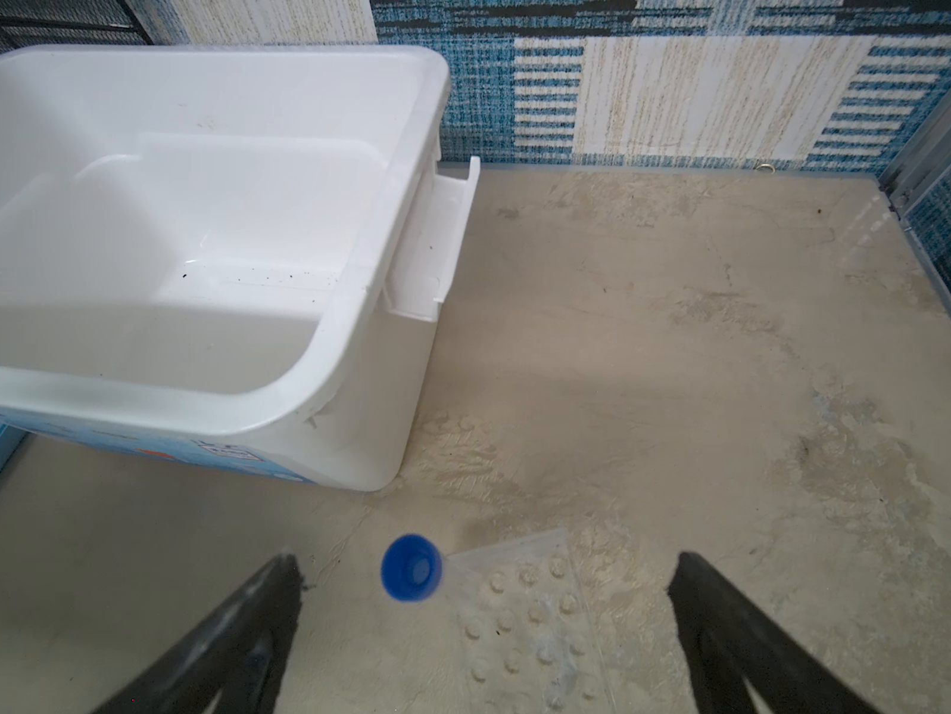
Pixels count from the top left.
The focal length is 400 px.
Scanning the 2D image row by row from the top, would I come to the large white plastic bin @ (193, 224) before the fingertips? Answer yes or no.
yes
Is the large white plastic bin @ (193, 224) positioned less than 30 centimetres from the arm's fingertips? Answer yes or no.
no
